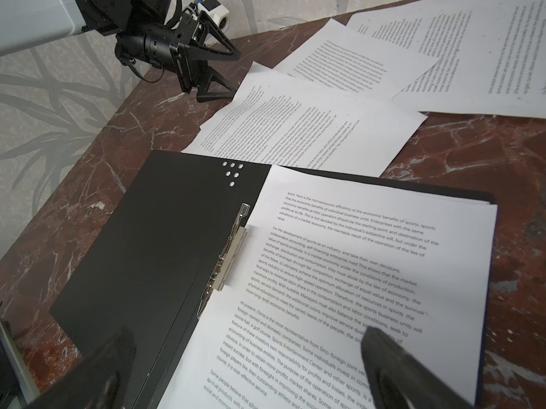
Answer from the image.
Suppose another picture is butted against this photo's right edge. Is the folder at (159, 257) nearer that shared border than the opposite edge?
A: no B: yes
A: no
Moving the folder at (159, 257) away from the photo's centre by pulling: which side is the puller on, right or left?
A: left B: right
A: left
